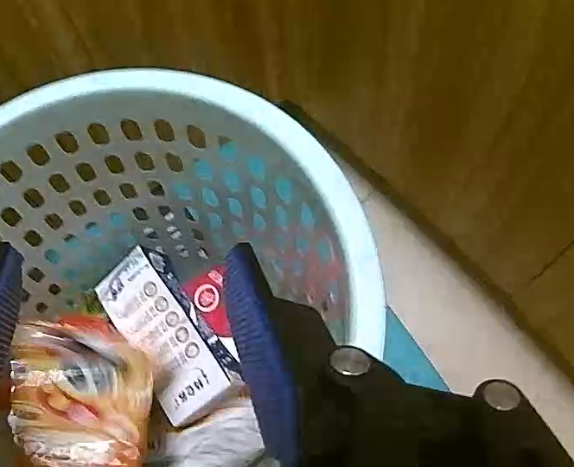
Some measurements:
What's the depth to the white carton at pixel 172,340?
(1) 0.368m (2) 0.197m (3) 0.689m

1

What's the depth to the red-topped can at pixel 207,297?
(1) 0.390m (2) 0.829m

1

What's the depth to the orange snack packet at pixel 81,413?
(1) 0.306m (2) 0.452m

1

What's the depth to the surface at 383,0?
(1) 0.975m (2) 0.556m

2

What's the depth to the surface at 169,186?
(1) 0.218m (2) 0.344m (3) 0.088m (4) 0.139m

2

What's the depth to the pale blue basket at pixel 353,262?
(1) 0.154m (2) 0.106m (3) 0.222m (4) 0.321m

3

